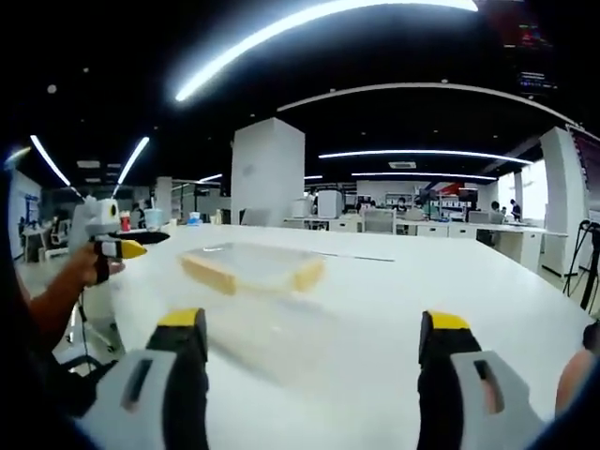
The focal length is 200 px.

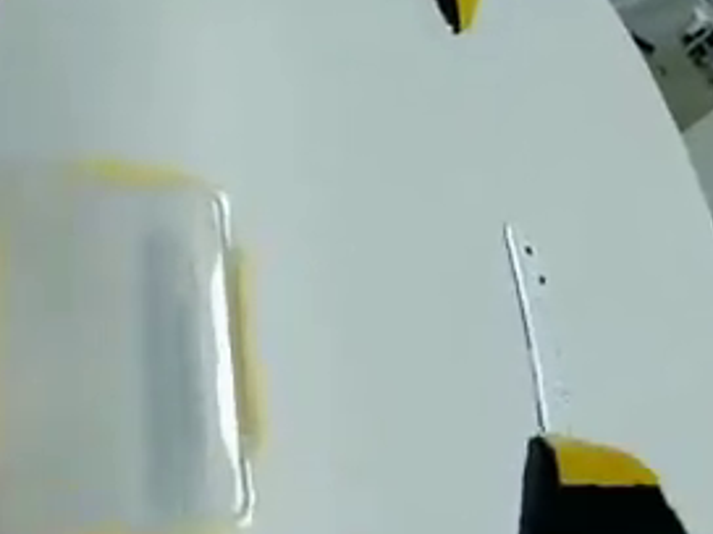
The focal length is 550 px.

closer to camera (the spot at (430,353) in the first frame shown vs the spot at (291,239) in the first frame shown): The spot at (430,353) in the first frame shown
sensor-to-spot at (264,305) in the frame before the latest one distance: 276 millimeters
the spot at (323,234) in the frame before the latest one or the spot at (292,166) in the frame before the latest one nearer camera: The spot at (323,234) in the frame before the latest one
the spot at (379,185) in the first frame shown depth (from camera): 5333 millimeters
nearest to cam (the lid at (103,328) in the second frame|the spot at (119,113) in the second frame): The lid at (103,328) in the second frame
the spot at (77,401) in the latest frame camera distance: 302 millimeters
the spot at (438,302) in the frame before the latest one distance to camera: 252 millimeters
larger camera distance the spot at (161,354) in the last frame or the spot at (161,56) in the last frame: The spot at (161,56) in the last frame
